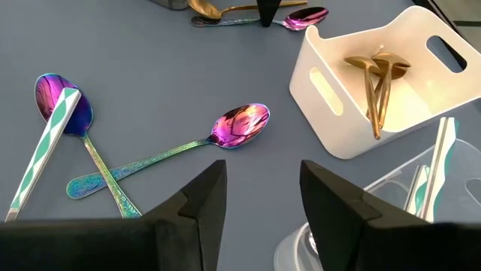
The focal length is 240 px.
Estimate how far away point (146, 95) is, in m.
0.282
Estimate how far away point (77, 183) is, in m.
0.223
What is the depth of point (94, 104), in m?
0.266
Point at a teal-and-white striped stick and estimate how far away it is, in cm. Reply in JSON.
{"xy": [45, 150], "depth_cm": 21.5}
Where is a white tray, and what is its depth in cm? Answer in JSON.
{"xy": [342, 98], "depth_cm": 22.6}
